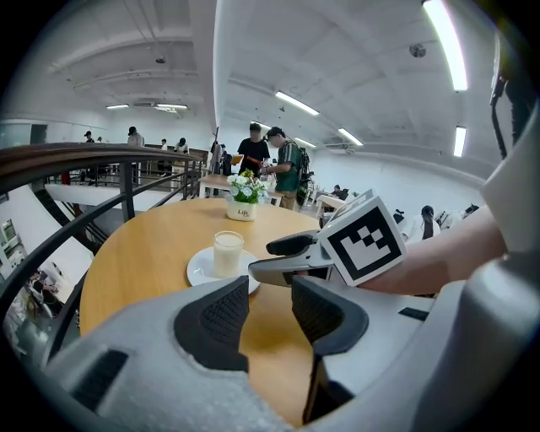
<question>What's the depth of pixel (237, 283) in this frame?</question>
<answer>8.7 cm from the camera.</answer>
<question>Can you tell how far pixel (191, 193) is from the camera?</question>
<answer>250.7 cm.</answer>
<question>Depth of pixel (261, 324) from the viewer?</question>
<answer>That's 16.0 cm.</answer>
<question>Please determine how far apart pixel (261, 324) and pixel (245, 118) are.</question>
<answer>roughly 658.1 cm</answer>
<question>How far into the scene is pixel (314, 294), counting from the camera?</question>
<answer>Maybe 7.0 cm.</answer>
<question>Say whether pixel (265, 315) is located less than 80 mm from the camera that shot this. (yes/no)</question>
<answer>No</answer>
